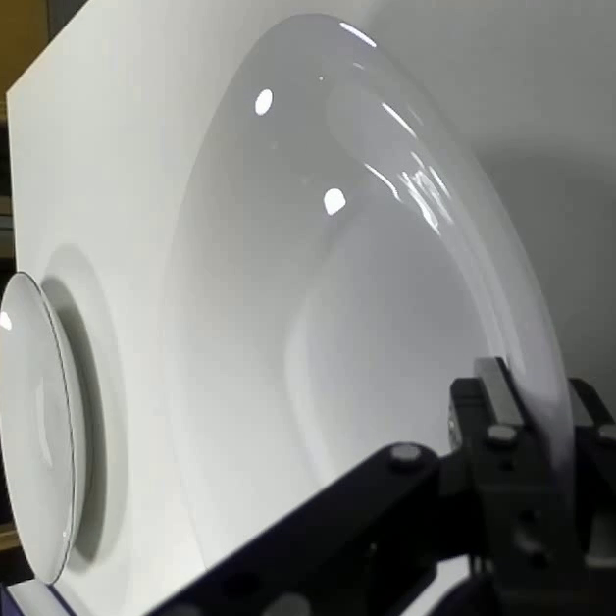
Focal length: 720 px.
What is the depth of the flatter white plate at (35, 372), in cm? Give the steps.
Real size ≈ 22.3 cm
Edge pixels: (28, 275), (55, 579)
Size in the image = √((55 - 28)² + (579 - 275)²) = 305 px
Distance from the camera = focal length × real size / size in the image = 720 × 22.3 / 305 = 52.6 cm
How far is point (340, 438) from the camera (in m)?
0.26
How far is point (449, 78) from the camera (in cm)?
21.7
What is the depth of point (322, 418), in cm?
26.4
